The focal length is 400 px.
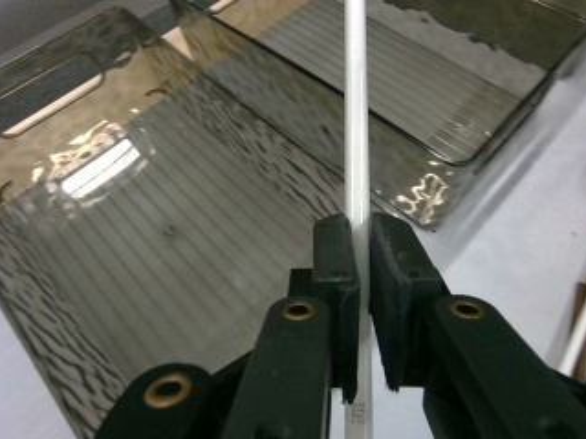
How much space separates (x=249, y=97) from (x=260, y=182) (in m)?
0.075

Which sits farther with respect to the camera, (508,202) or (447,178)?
(508,202)

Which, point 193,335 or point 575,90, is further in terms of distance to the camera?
point 575,90

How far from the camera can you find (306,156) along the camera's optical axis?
0.697ft

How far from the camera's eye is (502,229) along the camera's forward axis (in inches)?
10.09

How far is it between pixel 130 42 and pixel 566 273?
34.4 cm

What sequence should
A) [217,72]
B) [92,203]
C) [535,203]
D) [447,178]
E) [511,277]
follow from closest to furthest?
[447,178] → [511,277] → [535,203] → [92,203] → [217,72]

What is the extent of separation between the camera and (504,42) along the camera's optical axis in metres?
0.284

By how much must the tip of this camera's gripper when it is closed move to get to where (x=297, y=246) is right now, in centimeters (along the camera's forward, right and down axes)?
(15.2, -1.5, 1.0)

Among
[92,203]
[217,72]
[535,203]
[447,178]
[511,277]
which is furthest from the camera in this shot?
[217,72]

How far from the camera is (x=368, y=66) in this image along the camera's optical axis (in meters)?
0.338

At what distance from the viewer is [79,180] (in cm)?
31.0

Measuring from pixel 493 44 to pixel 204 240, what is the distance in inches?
10.26

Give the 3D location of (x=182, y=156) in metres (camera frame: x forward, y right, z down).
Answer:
(0.310, -0.083, -0.048)

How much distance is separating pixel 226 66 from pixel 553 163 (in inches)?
10.11

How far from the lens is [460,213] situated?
265mm

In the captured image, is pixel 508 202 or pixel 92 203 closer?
pixel 508 202

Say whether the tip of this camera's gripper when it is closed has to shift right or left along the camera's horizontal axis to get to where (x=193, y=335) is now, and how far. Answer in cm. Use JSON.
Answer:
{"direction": "left", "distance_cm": 7.8}

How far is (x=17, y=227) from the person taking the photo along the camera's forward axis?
0.969ft

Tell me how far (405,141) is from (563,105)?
0.188m

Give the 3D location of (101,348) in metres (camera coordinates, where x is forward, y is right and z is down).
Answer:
(0.245, -0.113, 0.077)

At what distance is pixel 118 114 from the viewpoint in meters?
0.334

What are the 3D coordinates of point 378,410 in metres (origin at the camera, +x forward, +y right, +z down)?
(0.214, 0.047, 0.105)

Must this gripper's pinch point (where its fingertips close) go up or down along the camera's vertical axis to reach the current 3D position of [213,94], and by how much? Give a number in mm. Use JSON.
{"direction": "up", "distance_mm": 87}

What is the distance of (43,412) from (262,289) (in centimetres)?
13.9

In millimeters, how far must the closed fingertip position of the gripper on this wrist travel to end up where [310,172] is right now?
117

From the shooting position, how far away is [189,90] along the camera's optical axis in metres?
0.291
